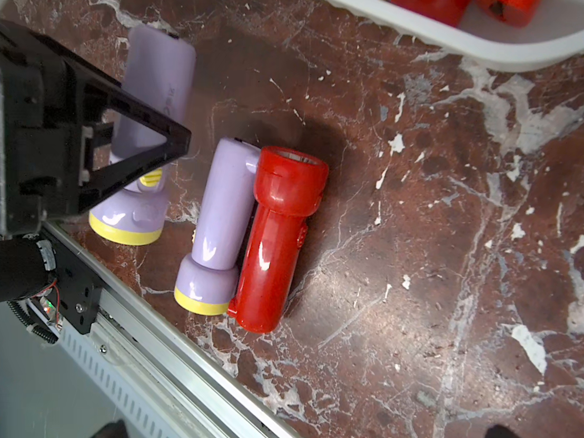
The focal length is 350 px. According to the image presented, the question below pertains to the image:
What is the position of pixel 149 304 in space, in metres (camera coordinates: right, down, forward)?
(-0.142, 0.080, 0.356)

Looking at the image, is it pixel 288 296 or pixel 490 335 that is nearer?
pixel 490 335

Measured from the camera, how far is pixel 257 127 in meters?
0.275

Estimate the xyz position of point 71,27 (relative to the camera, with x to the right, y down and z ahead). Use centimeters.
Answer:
(-22.4, -18.1, 37.7)

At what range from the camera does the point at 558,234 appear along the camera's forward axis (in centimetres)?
18.4

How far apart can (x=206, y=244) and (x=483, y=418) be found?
209 mm

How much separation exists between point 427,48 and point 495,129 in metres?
0.059

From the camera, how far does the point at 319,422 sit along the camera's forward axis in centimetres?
26.6

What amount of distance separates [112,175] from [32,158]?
4.7 cm

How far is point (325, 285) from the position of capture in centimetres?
25.6

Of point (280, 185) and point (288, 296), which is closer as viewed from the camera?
point (280, 185)

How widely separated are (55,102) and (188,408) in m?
0.286

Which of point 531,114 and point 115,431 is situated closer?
point 115,431

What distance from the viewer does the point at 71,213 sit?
0.173 meters

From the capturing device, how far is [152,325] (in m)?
0.354

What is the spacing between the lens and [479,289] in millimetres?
205

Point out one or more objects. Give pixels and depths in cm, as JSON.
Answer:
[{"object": "marble table", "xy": [518, 245], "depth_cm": 19.4}, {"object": "lilac flashlight", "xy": [157, 77], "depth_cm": 20.2}, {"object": "white storage box", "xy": [518, 57], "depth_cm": 13.3}, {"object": "red flashlight", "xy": [277, 245], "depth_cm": 23.5}]

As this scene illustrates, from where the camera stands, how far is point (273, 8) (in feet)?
0.850
